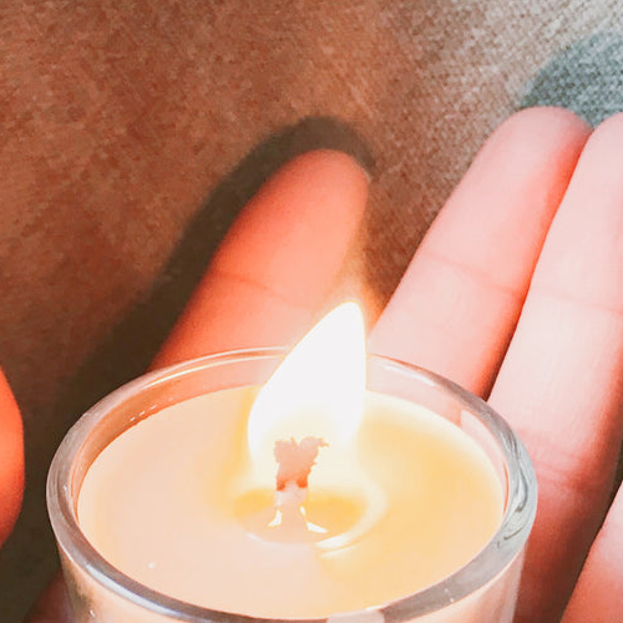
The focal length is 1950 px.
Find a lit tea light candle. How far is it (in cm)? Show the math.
Pixel: (294, 563)
Edge pixels: (56, 531), (515, 596)
Size in the image = √((515 - 56)² + (596 - 531)²) = 464 px
True size ≈ 4.9 cm
Distance = focal length × true size / size in the image = 1950 × 4.9 / 464 = 20.6 cm
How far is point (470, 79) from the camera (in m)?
0.250
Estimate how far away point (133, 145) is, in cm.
25.0
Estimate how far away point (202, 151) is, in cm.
25.3
